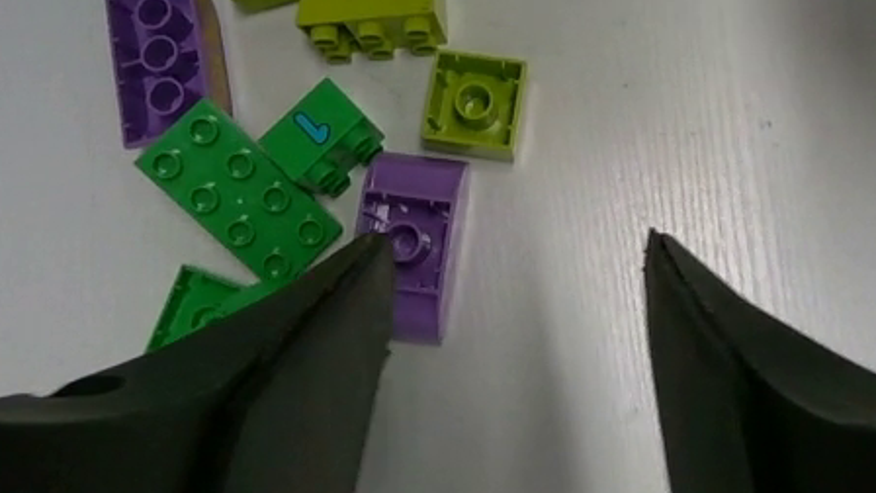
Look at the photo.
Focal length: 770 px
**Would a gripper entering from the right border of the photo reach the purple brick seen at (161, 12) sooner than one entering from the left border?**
no

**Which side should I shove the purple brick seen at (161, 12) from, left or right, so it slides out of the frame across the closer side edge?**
right

